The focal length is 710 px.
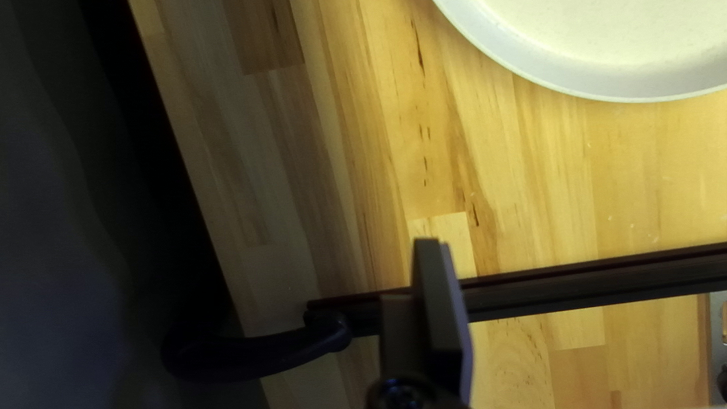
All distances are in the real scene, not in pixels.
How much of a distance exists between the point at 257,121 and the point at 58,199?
0.148 metres

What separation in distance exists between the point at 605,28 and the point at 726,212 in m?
0.126

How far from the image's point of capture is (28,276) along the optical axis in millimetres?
407

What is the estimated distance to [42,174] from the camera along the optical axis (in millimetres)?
436

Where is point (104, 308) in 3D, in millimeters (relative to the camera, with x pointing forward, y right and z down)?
(469, -174, 70)

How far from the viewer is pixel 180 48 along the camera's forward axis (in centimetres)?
38.9

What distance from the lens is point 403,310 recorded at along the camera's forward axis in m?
0.130

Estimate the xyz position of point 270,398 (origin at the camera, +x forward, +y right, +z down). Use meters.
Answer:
(0.479, -0.065, 0.135)

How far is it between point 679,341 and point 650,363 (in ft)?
0.074

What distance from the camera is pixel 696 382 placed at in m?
0.436

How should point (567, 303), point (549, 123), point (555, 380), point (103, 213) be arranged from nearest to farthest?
1. point (549, 123)
2. point (567, 303)
3. point (555, 380)
4. point (103, 213)

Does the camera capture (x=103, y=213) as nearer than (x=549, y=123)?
No

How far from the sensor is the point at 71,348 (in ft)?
1.409

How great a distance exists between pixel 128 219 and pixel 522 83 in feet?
0.972

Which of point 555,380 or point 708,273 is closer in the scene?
point 708,273

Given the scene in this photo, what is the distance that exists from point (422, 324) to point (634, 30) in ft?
0.939

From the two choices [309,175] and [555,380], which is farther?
[555,380]

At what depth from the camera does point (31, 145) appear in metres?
0.433

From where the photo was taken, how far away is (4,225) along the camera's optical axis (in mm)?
399

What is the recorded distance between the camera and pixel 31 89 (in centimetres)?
44.3

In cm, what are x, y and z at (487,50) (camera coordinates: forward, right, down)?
(35.4, 6.0, -7.4)

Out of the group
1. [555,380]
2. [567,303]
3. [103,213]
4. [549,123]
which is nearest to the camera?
[549,123]

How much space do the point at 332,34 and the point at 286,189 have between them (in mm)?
92
